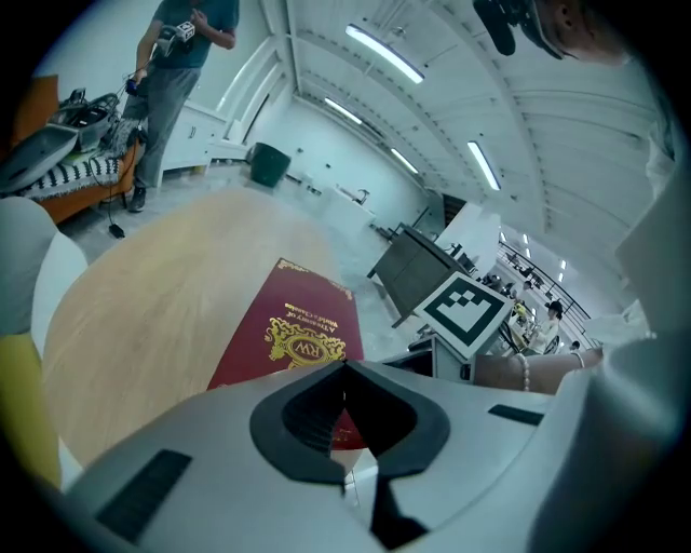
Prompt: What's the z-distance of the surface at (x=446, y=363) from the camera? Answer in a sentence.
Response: It's about 0.10 meters away.

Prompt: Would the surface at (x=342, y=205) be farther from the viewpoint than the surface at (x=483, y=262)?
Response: No.

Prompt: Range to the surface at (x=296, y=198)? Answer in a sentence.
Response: Its depth is about 3.29 meters.

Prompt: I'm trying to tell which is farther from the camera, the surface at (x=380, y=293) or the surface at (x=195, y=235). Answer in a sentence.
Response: The surface at (x=380, y=293) is farther.

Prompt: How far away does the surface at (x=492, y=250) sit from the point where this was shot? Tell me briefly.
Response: 4.24 meters.

